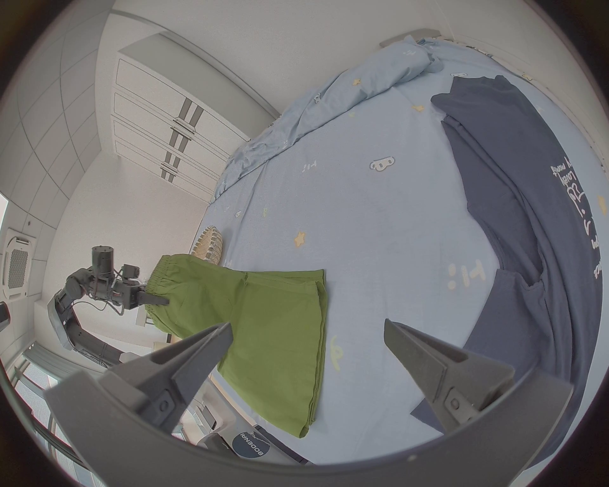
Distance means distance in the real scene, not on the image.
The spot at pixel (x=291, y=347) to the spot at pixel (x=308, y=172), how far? about 17.2 inches
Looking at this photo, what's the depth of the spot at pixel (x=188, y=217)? about 93.2 inches
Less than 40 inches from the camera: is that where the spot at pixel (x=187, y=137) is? no
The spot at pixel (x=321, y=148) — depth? about 18.3 inches
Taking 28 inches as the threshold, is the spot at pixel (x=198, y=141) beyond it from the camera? yes
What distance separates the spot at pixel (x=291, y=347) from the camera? about 10.4 inches
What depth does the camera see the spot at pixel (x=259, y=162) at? about 30.6 inches
